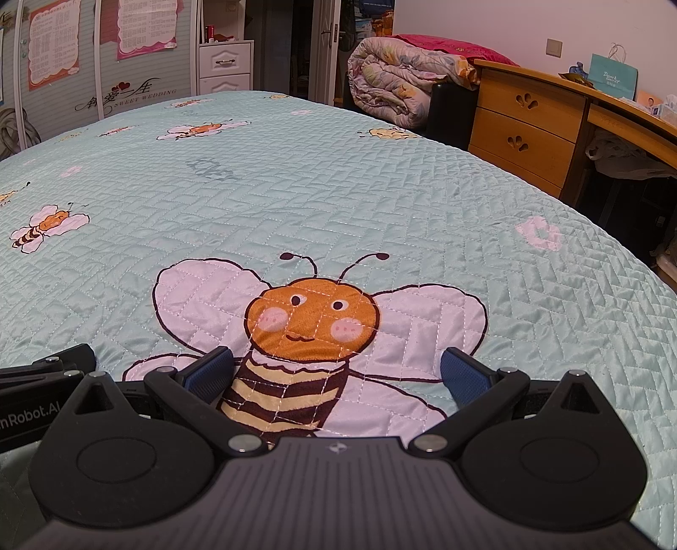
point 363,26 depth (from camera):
1.993 m.
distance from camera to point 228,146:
0.432 m.
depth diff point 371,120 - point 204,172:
0.265 m.
